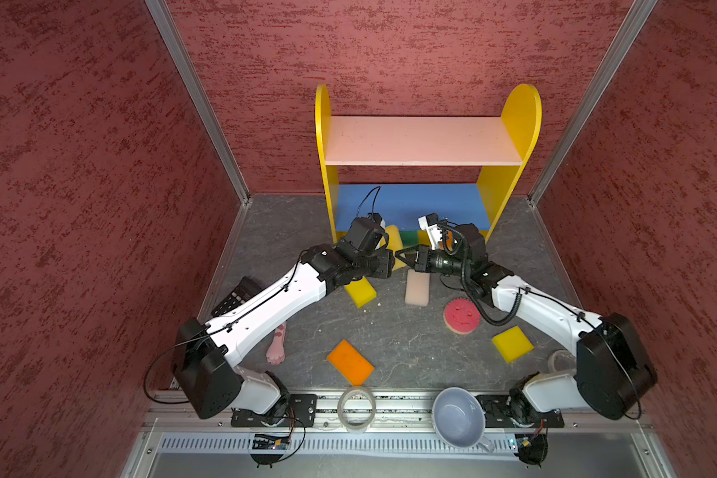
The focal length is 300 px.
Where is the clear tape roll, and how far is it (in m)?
(356, 405), 0.778 m
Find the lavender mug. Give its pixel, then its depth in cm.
(459, 418), 73.4 cm
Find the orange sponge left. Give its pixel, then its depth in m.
(348, 361), 0.822 m
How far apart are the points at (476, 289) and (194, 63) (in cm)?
98.2
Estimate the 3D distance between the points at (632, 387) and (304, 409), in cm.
66.6
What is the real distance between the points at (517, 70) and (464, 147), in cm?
32.4
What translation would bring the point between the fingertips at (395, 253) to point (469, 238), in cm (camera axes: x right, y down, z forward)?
14.5, -4.8, -16.0
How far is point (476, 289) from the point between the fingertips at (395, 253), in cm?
23.7
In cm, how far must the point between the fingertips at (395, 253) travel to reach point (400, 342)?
27.1
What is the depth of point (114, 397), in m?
0.65
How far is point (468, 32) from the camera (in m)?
0.80
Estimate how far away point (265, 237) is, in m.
1.11
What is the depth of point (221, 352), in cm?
40.4
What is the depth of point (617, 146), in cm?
86.1
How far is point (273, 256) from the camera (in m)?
1.05
